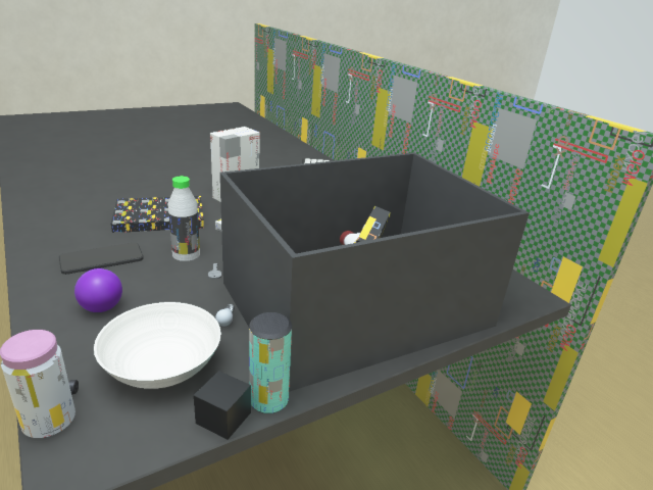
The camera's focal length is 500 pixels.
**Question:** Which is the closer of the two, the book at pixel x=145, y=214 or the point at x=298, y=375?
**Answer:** point at x=298, y=375

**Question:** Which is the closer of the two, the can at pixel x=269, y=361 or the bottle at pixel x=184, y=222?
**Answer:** can

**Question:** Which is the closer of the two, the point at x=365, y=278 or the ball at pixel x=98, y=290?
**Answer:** point at x=365, y=278

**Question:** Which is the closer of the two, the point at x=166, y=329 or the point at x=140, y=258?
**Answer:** point at x=166, y=329

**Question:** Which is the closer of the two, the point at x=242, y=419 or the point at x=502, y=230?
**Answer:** point at x=242, y=419

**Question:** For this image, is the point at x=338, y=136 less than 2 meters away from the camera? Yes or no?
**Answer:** yes

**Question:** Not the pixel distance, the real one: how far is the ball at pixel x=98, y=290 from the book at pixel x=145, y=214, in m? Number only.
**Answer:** 0.350

